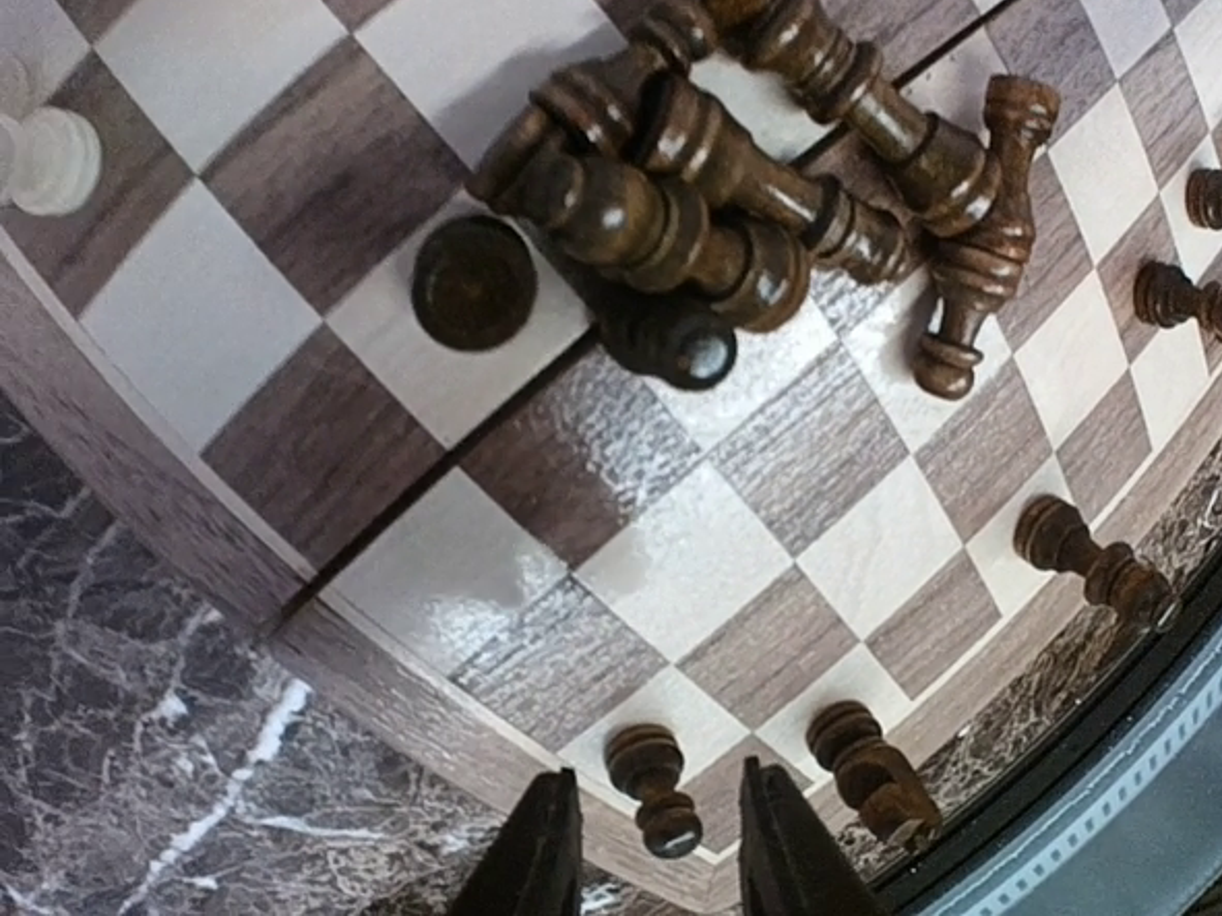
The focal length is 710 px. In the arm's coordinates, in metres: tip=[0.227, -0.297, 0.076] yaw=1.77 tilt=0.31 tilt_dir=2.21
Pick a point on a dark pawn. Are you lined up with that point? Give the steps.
Dark pawn: pixel (879, 786)
Spot straight below the gripper: (603, 660)
Error right in the picture ≈ 0.050 m
Error up in the picture ≈ -0.029 m
Picture right, in the arm's axes = (cos(yaw), sin(yaw)) = (cos(1.77), sin(1.77)) = (-0.198, 0.980)
Picture up, in the arm's axes = (-sin(yaw), cos(yaw)) = (-0.980, -0.198)
Move = error right · picture right + error up · picture up = 0.050 · (-0.198, 0.980) + (-0.029) · (-0.980, -0.198) = (0.019, 0.055) m
New position = tip + move = (0.227, -0.297) + (0.019, 0.055) = (0.246, -0.242) m
Distance to move = √(0.019² + 0.055²) = 0.058 m
Lined up (within 0.02 m)? 0.058 ≥ 0.02, so no
